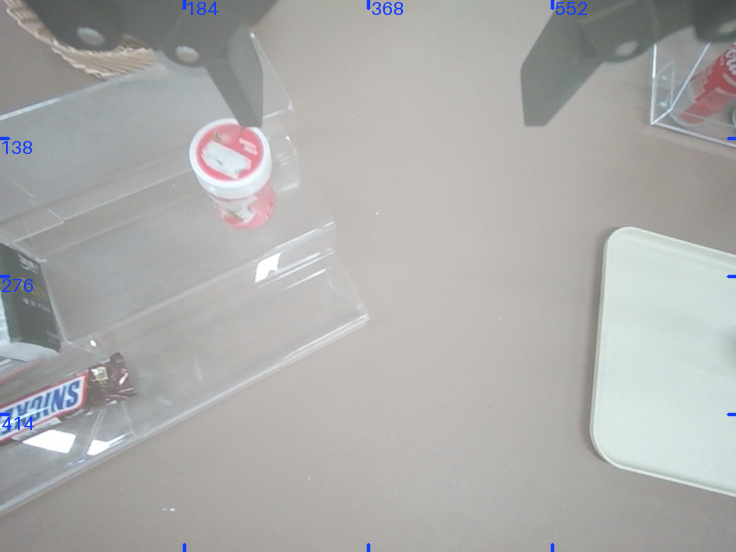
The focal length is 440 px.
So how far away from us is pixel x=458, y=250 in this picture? 0.489 m.
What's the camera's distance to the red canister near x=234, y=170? 0.299 m.
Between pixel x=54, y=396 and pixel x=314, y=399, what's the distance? 0.218 m.
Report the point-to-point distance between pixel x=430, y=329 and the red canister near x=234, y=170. 0.259 m.
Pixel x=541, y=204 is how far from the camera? 0.517 m.
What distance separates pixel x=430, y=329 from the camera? 0.461 m.
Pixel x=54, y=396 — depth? 0.357 m.
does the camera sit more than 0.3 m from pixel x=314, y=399 Yes.
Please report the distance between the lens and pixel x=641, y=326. 0.488 m.
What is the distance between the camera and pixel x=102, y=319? 0.420 m.
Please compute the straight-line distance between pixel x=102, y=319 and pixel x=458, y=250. 0.366 m.
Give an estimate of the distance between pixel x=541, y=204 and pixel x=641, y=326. 0.175 m.
